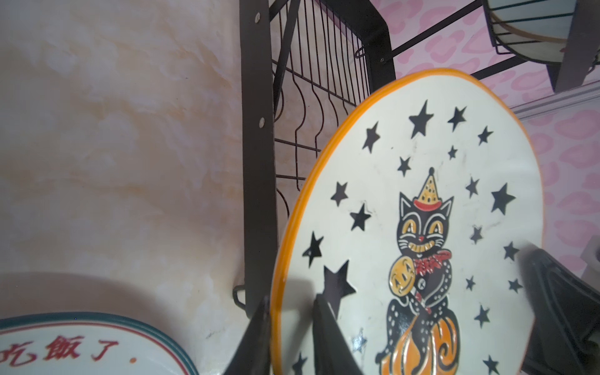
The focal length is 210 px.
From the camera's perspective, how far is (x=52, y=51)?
142mm

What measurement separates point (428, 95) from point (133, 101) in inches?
8.22

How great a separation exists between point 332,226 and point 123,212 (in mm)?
155

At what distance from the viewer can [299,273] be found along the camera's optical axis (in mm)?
83

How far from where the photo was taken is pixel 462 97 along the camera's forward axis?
0.12 meters

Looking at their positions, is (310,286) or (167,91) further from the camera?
(167,91)

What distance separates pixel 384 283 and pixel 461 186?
78mm

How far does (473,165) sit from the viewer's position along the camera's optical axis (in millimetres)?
133

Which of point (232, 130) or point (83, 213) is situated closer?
point (83, 213)

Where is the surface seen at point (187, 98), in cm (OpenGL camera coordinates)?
(-9.9, 7.8, -19.7)

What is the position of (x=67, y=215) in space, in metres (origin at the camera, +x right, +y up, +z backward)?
(-0.146, -0.017, -0.135)

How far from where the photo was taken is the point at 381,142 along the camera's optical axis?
10.2cm

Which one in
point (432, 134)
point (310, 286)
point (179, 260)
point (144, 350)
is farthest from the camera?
point (179, 260)

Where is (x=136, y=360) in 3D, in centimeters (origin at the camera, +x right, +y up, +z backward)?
(-10.1, -10.5, -13.6)

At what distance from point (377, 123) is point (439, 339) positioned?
130 mm

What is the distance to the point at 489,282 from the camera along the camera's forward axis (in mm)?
148

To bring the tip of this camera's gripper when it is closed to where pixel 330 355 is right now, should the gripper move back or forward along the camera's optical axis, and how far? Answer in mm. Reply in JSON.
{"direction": "back", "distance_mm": 32}

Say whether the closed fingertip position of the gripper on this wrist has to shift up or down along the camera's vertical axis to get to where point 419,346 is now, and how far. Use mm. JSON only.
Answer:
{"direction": "down", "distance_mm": 36}

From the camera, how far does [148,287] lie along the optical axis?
15.7 centimetres

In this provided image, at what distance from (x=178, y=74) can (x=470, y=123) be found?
0.764ft

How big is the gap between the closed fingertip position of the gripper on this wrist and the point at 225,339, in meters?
0.13

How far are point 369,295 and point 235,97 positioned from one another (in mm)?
216

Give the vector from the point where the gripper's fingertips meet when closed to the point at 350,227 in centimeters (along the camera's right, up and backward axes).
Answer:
(2.8, 3.4, -0.4)

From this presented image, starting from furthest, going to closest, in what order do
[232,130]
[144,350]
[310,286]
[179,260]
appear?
[232,130] > [179,260] > [144,350] > [310,286]

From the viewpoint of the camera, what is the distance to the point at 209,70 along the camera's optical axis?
0.22m

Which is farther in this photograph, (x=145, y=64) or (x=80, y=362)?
(x=145, y=64)

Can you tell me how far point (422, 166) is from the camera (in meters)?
0.12
